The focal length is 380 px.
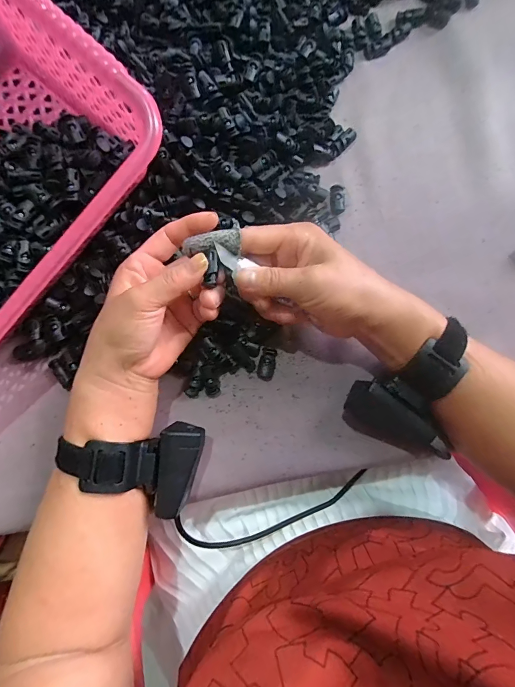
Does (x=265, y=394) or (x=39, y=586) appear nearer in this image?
(x=39, y=586)

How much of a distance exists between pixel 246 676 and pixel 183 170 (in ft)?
1.19

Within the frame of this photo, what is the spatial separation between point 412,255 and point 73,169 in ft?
1.03

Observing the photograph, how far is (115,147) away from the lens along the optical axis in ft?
1.04

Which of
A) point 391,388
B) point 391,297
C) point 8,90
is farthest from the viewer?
point 8,90

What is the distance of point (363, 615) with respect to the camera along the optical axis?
201 mm

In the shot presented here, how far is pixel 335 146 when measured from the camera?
14.79 inches

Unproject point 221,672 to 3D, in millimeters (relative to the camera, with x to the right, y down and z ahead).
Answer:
(-20, 180, 206)

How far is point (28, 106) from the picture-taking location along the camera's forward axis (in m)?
0.34

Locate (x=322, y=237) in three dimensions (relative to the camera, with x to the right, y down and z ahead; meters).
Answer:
(0.048, -0.078, 0.277)

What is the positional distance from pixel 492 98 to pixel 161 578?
0.62 m

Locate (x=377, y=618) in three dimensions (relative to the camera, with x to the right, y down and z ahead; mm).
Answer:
(63, 144, 196)

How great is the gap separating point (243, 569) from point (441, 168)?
1.459 ft

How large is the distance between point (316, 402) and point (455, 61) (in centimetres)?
39.5

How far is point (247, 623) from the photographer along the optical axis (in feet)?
0.75

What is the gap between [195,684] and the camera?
0.21 meters

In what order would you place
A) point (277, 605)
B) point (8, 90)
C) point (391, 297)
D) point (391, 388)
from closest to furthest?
point (277, 605)
point (391, 297)
point (391, 388)
point (8, 90)

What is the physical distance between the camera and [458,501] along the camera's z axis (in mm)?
401

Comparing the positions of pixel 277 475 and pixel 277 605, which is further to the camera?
pixel 277 475

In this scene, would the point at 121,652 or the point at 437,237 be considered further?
the point at 437,237

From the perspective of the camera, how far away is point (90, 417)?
0.896 ft

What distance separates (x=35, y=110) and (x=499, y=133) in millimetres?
451

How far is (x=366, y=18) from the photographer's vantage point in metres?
0.41
